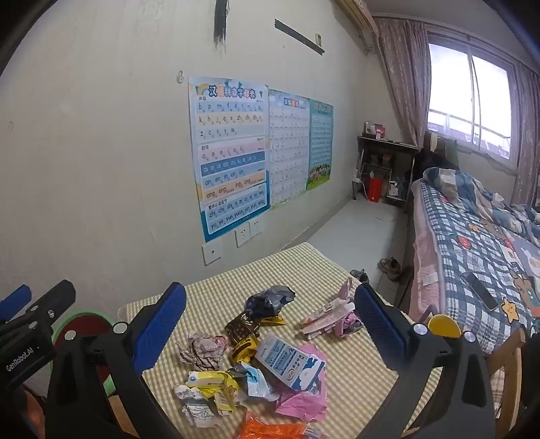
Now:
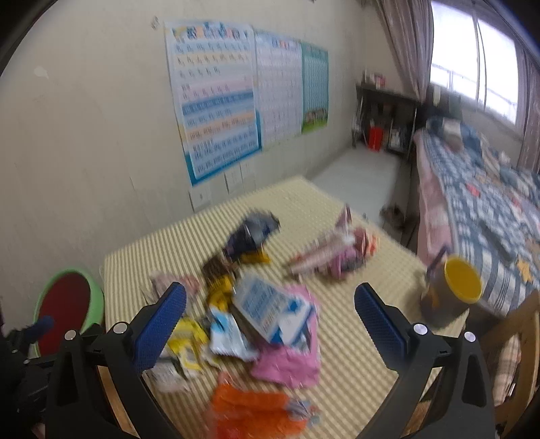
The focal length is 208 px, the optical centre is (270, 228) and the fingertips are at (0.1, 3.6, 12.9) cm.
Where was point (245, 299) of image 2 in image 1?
[268, 355]
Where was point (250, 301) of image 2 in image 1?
[272, 357]
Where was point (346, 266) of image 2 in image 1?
[347, 327]
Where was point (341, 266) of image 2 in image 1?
[343, 327]
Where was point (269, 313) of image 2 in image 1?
[291, 367]
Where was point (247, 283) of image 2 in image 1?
[269, 343]
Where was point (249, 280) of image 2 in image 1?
[271, 341]
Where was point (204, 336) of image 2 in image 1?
[235, 384]
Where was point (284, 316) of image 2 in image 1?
[303, 370]
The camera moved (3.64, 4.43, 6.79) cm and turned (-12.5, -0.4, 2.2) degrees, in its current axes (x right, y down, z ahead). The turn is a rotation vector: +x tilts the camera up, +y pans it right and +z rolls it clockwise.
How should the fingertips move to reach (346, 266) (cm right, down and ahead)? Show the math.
In image 1: (347, 327)
Lens distortion: too large to triangulate
Depth ≈ 29.1 cm
Right of the camera ≈ 11.4 cm
Down from the camera ≈ 5.6 cm
From the fingertips = (right, down, depth) − fingertips = (11.4, 5.6, 29.1) − (0.1, 3.6, 12.9) = (11.3, 2.0, 16.2) cm
Is that point where the fingertips would close? no
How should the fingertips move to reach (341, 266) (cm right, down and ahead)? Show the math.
In image 1: (343, 327)
Lens distortion: too large to triangulate
Depth ≈ 29.1 cm
Right of the camera ≈ 10.6 cm
Down from the camera ≈ 5.6 cm
From the fingertips = (right, down, depth) − fingertips = (10.6, 5.6, 29.1) − (0.1, 3.6, 12.9) = (10.5, 2.0, 16.2) cm
Is that point where the fingertips would close? no
